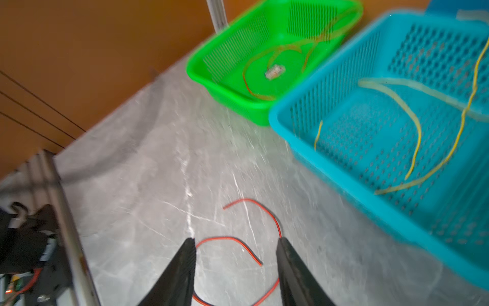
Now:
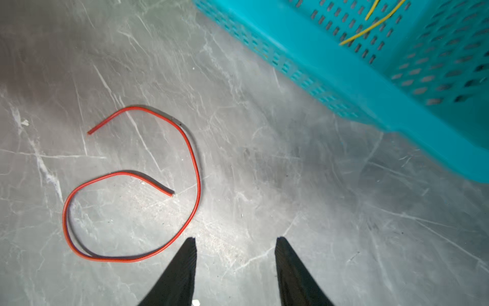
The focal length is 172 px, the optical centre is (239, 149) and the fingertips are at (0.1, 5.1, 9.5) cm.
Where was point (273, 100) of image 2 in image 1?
[339, 215]
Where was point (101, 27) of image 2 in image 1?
[241, 157]
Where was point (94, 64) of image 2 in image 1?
[233, 173]
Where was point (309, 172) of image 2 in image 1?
[374, 282]
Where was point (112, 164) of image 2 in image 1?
[227, 230]
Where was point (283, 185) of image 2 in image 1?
[350, 286]
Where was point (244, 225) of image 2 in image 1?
out of view
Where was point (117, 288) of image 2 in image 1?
out of view
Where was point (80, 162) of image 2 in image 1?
[209, 224]
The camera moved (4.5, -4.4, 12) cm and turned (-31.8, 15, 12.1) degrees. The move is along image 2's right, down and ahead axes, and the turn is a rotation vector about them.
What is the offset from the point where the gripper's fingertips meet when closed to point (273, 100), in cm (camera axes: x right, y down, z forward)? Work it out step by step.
Match in image 1: (339, 215)
Lens distortion: small, but non-square pixels can throw off triangulation
Estimated depth ≈ 17.8 cm
Right of the camera ≈ 3.5 cm
Down from the camera ≈ -4.8 cm
From the fingertips = (right, down, depth) − fingertips = (3.5, -4.8, 17.8) − (0.1, 5.1, 9.5) = (3.4, -9.9, 8.3) cm
Between the fingers? no
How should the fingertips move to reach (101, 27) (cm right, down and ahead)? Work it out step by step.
Match in image 1: (241, 157)
Lens distortion: small
With the camera's turn undone = (241, 157) rotated by (31.8, -15, -12.1) degrees = (181, 57)
Shift in x = 181 − 101 = 80 px
Pixels from centre = 181 − 239 = -58 px
Depth = (focal length × move right − pixels from centre × move ahead) ÷ shift = (172 × 4.5 − (-58) × 12) ÷ 80 = (774 − (-696)) ÷ 80 = 1470 ÷ 80 = 18.4 cm
Right of the camera ≈ -14.9 cm
Down from the camera ≈ -12.3 cm
From the fingertips = (right, down, depth) − fingertips = (-14.9, -12.3, 18.4) − (0.1, 5.1, 9.5) = (-15.0, -17.4, 8.9) cm
Between the fingers? no
